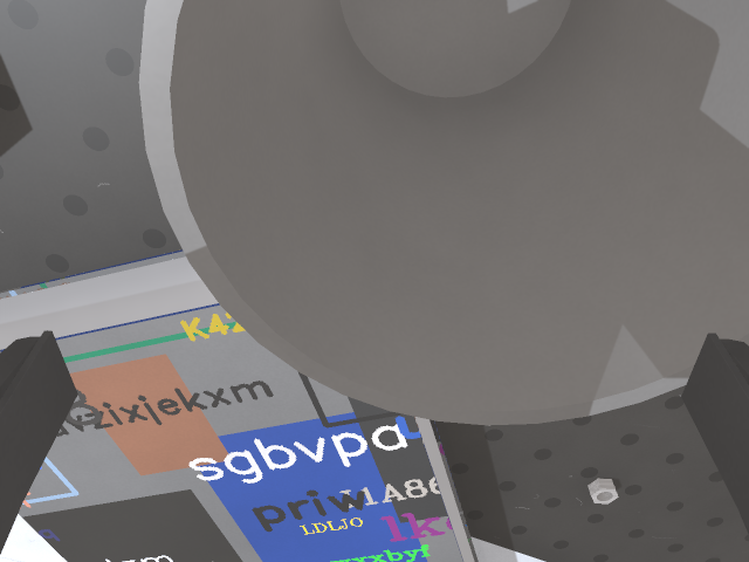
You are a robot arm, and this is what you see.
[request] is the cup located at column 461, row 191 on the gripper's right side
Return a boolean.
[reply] true
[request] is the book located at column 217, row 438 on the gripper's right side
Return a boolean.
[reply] false
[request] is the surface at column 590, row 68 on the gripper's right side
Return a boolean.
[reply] true
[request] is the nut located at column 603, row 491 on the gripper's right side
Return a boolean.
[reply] true
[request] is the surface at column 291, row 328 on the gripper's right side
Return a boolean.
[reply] false
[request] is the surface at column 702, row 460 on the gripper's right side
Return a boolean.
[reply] true
